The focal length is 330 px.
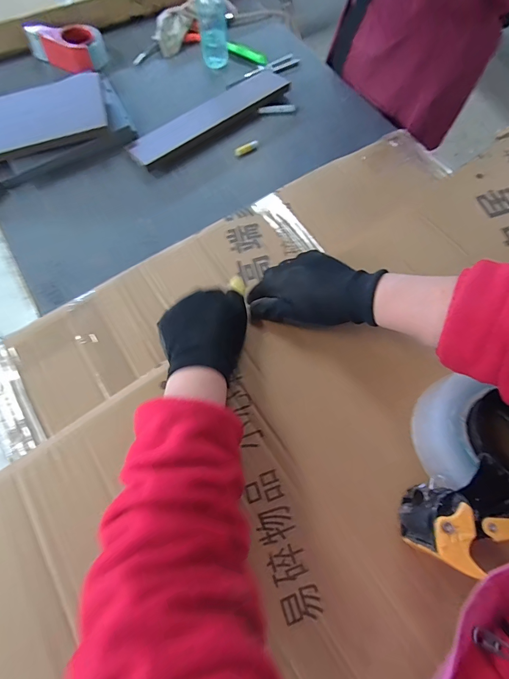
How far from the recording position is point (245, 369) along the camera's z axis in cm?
36.4

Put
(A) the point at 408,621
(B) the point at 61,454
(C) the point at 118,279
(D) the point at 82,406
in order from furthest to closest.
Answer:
(C) the point at 118,279 → (D) the point at 82,406 → (B) the point at 61,454 → (A) the point at 408,621

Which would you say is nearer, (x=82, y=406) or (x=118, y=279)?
(x=82, y=406)

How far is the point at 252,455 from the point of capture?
1.096 ft

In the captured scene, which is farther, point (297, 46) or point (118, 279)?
point (297, 46)

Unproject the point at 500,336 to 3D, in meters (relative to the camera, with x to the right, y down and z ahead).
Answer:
(0.182, -0.002, 0.246)

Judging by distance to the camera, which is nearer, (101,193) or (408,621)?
(408,621)

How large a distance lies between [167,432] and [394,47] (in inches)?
32.94

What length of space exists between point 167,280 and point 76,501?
292 mm

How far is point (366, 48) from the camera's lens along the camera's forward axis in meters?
0.71

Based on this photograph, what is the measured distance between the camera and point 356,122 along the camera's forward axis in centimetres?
76.2

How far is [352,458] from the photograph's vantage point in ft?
1.10

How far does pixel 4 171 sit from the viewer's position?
2.265 ft

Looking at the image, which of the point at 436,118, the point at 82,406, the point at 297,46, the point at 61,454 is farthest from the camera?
the point at 297,46

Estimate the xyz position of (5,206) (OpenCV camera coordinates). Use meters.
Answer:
(-0.510, -0.273, 0.681)

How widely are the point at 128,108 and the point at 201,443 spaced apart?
83.9cm

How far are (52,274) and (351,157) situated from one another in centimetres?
57.8

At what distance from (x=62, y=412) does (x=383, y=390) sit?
38.2 cm

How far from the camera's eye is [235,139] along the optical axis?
73.6 cm

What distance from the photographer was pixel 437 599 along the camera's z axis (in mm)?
292

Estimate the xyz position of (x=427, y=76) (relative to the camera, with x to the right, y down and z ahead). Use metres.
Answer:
(0.341, -0.518, 0.656)

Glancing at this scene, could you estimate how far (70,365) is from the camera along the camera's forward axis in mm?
436

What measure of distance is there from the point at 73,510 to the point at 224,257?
35.4 centimetres
